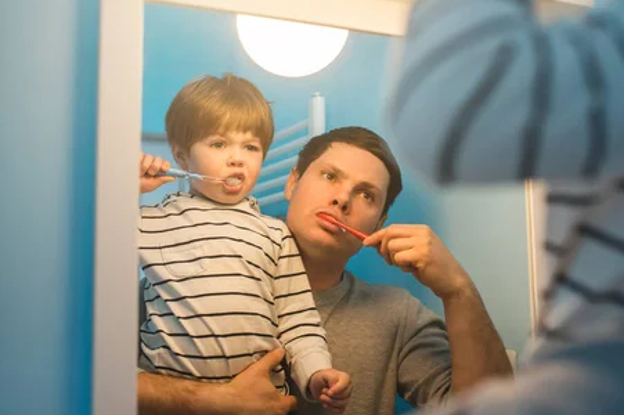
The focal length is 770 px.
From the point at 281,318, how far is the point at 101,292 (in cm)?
20

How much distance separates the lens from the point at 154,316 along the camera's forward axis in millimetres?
822

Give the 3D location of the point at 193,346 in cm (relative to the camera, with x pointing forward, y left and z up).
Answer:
(82, 12, -15)

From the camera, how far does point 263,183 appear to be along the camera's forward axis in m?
0.90

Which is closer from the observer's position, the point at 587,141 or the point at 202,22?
the point at 587,141

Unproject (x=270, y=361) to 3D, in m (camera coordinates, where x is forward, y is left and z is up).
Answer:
(0.85, 0.05, -0.17)

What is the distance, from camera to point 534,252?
3.49ft

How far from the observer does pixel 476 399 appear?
0.37 metres

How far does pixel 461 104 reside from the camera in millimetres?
355

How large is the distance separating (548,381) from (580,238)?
0.07 meters

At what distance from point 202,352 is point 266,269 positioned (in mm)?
117

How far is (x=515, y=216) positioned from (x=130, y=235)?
0.53 m

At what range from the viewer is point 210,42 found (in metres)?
0.89

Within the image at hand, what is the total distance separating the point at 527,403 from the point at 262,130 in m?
0.60

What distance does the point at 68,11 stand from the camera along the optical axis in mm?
867

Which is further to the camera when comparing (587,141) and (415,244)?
(415,244)

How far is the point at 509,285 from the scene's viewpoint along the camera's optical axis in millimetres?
1029

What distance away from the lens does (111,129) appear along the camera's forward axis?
840 mm

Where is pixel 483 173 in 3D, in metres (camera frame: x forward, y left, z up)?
(0.36, -0.08, 0.02)

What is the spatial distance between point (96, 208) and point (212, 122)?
16cm

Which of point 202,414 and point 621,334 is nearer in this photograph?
point 621,334
